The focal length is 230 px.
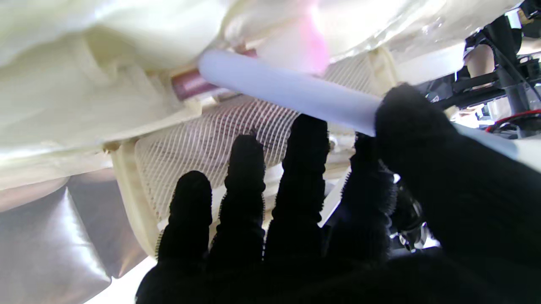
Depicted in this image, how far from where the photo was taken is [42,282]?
0.36 metres

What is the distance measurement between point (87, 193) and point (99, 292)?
19.5 centimetres

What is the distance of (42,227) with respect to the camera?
1.276ft

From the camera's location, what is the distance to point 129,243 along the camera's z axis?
1.674 ft

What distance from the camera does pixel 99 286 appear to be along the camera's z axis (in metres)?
0.42

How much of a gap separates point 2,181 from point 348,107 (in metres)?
0.42

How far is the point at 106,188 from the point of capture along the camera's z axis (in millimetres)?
516

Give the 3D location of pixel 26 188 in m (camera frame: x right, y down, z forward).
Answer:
(-0.407, 0.063, 0.378)

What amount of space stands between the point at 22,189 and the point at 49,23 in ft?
1.53

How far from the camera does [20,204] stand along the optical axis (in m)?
0.38

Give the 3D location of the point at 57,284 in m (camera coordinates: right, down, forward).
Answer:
(-0.352, 0.220, 0.373)

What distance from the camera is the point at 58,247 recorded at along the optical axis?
39.6cm

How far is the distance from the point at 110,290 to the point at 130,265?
0.190 ft

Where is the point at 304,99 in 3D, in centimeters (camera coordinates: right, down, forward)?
(1.4, -2.2, 9.8)

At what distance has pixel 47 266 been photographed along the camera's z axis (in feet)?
1.22

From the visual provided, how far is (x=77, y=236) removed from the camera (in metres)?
0.43

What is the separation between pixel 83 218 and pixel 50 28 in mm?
515
